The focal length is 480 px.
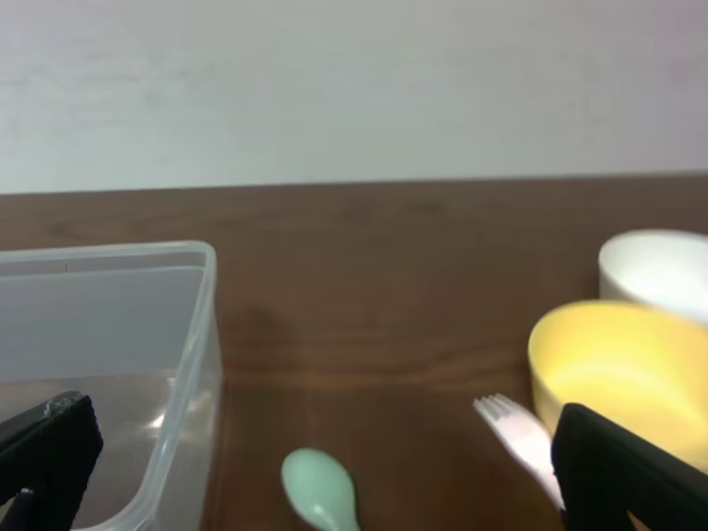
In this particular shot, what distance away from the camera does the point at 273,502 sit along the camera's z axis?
25.1 centimetres

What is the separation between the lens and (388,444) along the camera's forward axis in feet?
0.93

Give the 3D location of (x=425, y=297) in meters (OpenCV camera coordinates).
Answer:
(0.059, 0.026, 0.404)

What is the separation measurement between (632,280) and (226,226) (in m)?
0.38

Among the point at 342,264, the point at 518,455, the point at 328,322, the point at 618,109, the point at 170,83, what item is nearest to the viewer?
the point at 518,455

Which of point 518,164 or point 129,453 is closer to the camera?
point 129,453

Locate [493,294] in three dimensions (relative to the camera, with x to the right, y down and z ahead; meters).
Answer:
(0.115, 0.024, 0.406)

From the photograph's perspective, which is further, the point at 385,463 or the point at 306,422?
the point at 306,422

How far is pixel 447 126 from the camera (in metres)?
0.57

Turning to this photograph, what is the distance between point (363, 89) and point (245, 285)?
270 mm

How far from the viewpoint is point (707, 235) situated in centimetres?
48.5

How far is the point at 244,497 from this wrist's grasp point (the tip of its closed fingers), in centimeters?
18.9

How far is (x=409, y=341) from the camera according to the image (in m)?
0.36

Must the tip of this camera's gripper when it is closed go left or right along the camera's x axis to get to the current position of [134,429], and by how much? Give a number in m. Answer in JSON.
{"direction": "left", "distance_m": 0.128}

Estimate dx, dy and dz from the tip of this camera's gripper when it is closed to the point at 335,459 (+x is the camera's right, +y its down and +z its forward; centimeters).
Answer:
(-0.4, 7.7, 17.9)

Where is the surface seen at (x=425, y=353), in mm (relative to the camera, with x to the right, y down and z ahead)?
(50, 63, 347)

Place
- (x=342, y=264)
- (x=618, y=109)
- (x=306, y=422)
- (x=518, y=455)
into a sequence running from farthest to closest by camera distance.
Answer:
(x=618, y=109), (x=342, y=264), (x=306, y=422), (x=518, y=455)

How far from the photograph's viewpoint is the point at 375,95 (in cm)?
54.5

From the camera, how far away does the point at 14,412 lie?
29.8 centimetres

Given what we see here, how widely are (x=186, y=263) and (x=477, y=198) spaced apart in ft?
1.23

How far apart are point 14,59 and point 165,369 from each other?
431 millimetres

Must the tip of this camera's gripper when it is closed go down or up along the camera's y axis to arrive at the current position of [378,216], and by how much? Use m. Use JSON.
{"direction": "up", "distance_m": 0.089}

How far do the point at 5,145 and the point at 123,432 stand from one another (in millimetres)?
470

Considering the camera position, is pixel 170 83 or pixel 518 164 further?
pixel 518 164

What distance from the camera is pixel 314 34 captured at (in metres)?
0.51

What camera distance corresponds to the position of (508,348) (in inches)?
13.79

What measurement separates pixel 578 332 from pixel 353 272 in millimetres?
189
